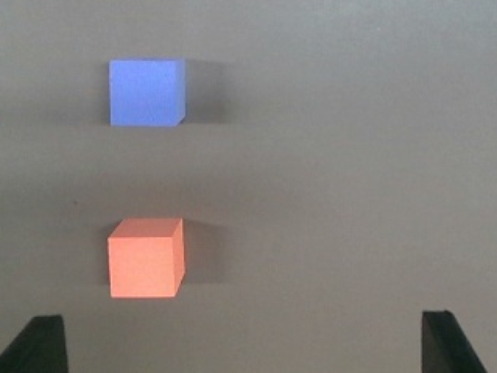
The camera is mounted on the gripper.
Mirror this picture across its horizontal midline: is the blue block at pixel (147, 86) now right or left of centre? left
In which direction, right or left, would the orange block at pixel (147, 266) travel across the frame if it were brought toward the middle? right
